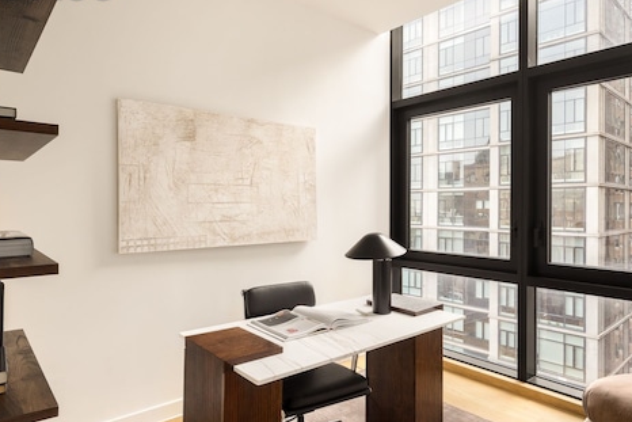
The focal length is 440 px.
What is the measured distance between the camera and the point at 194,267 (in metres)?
2.80

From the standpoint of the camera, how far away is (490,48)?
348 cm

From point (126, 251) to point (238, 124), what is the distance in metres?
1.09

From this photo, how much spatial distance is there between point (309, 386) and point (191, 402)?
1.84 feet

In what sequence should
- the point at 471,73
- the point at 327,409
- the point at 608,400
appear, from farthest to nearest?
the point at 471,73
the point at 327,409
the point at 608,400

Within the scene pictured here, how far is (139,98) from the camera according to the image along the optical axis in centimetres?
256

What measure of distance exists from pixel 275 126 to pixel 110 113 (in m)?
1.12

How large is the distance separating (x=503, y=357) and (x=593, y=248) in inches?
41.7

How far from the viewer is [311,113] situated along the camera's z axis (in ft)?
11.3

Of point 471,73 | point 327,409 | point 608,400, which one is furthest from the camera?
point 471,73

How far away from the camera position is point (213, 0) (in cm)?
289

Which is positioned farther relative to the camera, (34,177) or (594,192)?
(594,192)

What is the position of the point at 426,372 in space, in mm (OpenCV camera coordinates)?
(598, 879, 2359)

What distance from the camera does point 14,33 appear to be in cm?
121

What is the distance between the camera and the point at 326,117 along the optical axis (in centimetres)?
356

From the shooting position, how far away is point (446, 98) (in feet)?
12.1

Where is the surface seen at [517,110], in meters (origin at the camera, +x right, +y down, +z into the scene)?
(1.42, -0.71, 3.20)

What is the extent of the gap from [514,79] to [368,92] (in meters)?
1.19

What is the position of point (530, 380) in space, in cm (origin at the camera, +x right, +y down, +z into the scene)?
(153, 122, 312)

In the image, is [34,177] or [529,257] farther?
[529,257]

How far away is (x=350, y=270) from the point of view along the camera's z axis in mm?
3766

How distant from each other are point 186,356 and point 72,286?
91 centimetres
